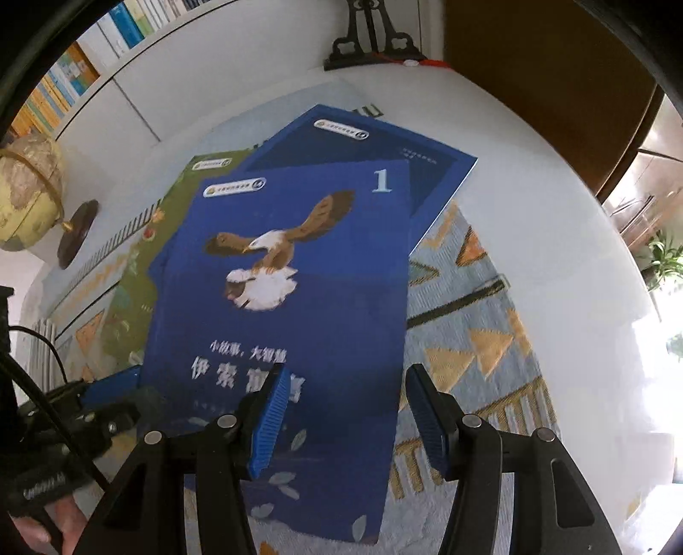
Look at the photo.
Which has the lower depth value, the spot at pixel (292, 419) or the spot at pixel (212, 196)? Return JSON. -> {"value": "spot at pixel (292, 419)"}
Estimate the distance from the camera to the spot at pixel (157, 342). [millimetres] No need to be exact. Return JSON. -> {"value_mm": 142}
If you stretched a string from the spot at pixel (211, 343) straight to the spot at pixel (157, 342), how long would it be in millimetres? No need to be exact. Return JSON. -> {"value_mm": 49}
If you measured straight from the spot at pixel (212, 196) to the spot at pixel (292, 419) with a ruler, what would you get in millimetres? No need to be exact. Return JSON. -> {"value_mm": 171}
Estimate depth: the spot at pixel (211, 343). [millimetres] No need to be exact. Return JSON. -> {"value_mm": 137}
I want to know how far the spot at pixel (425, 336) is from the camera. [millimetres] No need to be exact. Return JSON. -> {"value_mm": 132}
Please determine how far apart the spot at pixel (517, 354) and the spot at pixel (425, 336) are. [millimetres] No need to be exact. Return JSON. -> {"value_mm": 55}
